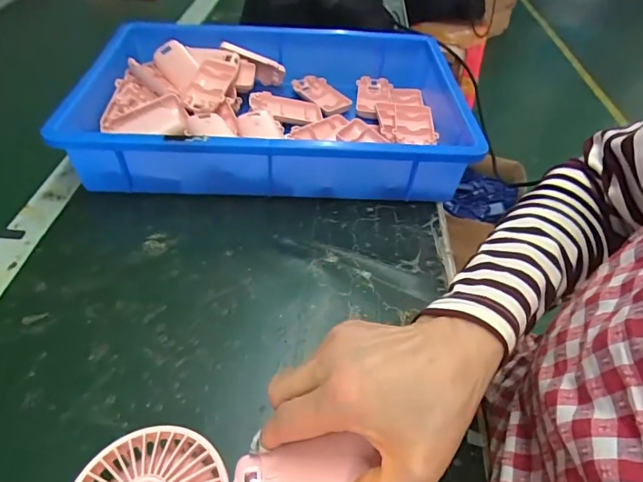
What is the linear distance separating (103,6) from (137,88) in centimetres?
63.2

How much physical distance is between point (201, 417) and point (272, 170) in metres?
0.242

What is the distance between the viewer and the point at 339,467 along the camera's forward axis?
23.4 cm

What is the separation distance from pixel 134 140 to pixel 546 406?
1.281 ft

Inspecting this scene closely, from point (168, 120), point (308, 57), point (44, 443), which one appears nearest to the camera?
point (44, 443)

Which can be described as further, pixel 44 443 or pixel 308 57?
pixel 308 57

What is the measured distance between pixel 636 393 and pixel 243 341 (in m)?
0.261

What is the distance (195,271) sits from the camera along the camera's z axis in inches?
15.83

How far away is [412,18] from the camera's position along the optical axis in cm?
162.3

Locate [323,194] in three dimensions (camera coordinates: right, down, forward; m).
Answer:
(0.002, -0.051, 0.477)

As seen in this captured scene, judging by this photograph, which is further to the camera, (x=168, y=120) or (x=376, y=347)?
(x=168, y=120)

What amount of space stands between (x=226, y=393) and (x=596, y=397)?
0.236 metres

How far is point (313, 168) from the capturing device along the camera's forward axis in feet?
1.441

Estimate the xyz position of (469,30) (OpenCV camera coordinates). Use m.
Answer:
(0.549, -0.787, 1.639)

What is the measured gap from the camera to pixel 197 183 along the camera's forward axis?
0.466 m

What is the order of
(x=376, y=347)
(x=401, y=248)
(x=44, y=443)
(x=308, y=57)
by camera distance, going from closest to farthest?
(x=376, y=347)
(x=44, y=443)
(x=401, y=248)
(x=308, y=57)

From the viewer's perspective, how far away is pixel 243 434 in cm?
30.1

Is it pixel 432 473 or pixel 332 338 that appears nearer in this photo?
pixel 432 473

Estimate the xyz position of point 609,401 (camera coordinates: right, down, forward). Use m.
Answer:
(0.123, 0.068, 0.186)

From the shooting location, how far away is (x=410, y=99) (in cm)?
63.3

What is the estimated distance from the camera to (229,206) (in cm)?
46.3

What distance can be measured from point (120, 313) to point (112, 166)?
16.1 centimetres

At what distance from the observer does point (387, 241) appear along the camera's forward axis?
44.7cm
